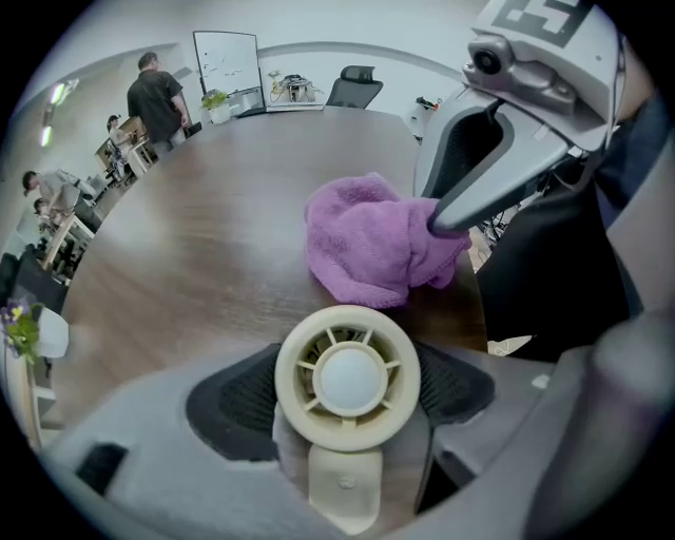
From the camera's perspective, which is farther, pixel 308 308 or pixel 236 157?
pixel 236 157

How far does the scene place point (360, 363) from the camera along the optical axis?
2.75 inches

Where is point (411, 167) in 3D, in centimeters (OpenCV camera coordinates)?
(12.6, -18.2, 25.0)

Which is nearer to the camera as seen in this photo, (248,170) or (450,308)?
(450,308)

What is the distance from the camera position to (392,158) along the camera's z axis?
258mm

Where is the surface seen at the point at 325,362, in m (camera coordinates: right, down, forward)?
(-0.008, 0.047, 0.071)

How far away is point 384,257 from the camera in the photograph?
0.10 metres

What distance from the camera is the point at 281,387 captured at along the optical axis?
6.4 cm

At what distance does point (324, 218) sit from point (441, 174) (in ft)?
0.30

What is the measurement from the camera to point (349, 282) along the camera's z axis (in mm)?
110

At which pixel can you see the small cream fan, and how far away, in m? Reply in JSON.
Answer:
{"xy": [348, 364], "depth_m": 0.070}

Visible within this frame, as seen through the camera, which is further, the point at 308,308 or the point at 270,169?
the point at 270,169

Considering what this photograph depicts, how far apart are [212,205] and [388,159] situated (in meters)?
0.29

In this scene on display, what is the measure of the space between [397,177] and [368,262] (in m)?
0.19

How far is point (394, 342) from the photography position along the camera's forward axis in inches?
3.04

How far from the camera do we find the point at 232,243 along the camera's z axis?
14.3 centimetres

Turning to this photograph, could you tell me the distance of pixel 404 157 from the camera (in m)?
0.27

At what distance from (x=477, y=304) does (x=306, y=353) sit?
164mm
